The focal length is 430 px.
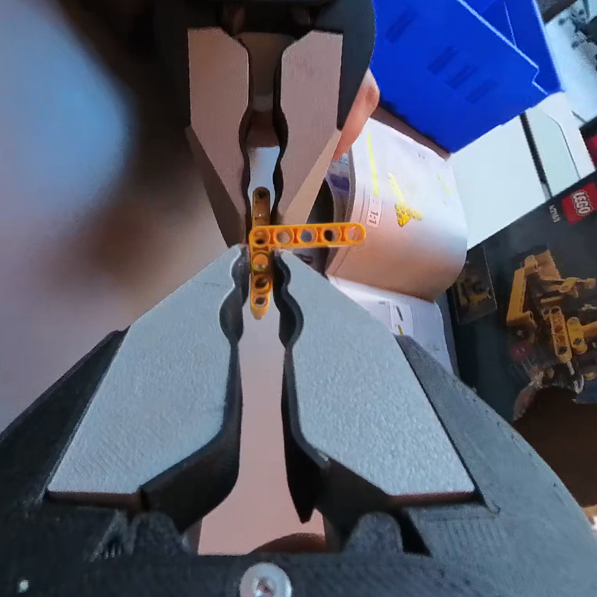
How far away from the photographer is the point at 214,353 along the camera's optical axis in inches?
3.51

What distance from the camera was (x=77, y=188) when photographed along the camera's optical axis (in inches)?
8.20

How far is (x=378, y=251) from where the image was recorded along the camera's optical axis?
0.923ft

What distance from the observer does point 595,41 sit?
14.819ft

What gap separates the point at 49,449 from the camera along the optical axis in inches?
2.63

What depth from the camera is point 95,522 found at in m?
0.058

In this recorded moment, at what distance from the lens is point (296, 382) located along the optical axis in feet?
0.278

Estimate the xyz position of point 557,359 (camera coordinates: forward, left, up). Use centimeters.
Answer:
(26.1, -14.5, -3.4)

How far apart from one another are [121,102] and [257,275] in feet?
0.561

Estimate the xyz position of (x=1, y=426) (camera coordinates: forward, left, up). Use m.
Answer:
(0.155, 0.112, -0.048)

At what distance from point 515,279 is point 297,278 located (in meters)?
0.233

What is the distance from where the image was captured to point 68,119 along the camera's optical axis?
0.722 feet

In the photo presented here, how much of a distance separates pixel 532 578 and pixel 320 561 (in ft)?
0.090

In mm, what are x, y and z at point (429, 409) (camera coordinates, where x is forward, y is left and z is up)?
(80, -23, -20)

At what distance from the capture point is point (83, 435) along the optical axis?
0.070 metres
